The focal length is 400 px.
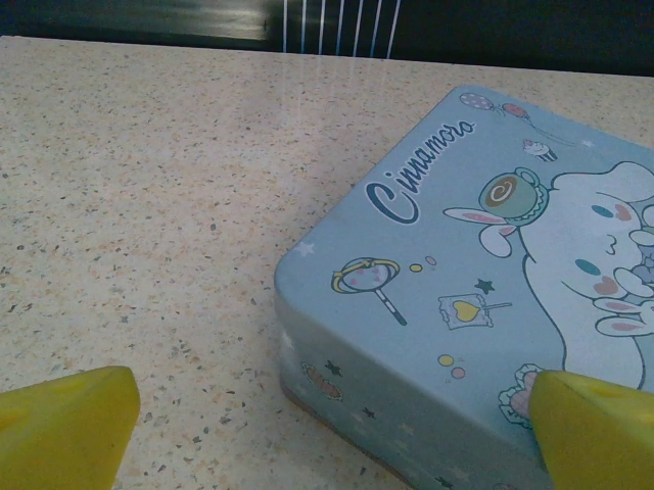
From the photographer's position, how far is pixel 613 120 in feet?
1.200

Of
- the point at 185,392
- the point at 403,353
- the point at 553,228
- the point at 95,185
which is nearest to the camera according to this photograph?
the point at 403,353

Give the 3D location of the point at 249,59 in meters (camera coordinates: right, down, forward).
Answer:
(-0.075, -0.179, 0.383)

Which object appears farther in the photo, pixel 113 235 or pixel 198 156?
pixel 198 156

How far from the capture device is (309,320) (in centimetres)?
11.1

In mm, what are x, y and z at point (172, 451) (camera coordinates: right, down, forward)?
(-60, 80, 152)

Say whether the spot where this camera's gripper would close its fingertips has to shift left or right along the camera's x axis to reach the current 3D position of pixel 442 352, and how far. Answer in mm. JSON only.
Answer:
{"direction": "right", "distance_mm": 30}

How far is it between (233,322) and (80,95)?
0.826 ft

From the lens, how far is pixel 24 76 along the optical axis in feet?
1.079

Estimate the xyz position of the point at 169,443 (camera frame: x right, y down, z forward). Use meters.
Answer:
(-0.061, 0.078, 0.153)

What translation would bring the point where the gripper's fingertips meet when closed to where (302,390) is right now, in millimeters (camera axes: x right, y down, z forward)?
(-10, 22, 59)

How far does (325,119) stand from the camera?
32.1 cm

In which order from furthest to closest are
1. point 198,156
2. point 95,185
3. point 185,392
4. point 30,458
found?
1. point 198,156
2. point 95,185
3. point 185,392
4. point 30,458

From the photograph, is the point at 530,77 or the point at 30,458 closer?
the point at 30,458

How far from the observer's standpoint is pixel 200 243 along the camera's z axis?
223mm

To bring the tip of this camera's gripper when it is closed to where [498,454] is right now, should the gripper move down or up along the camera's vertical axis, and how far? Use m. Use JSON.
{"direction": "down", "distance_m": 0.018}

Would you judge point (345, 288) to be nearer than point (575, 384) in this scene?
No

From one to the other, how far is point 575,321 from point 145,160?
26.0cm

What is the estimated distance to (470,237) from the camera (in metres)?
0.136

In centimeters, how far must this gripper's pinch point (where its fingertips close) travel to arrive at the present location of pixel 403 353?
2.3

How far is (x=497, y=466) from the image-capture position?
101 millimetres

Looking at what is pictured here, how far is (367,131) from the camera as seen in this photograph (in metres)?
0.316

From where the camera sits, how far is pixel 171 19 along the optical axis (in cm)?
38.7

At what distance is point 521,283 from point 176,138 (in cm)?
25.2

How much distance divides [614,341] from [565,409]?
0.048 metres

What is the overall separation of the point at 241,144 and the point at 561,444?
26.1 cm

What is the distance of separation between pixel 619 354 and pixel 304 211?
175 mm
